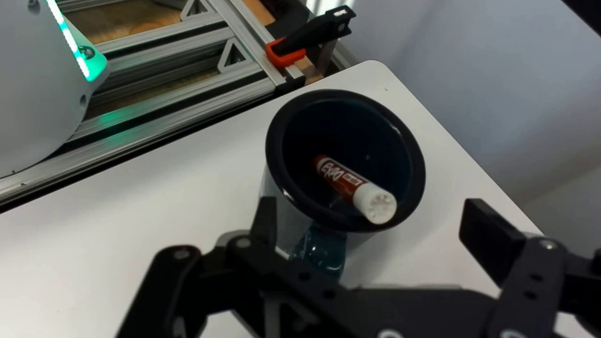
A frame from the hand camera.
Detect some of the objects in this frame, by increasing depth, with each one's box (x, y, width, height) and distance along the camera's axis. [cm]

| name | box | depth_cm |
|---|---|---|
| dark blue mug | [261, 90, 164, 188] | 19.6 |
| black orange clamp | [266, 6, 90, 62] | 36.5 |

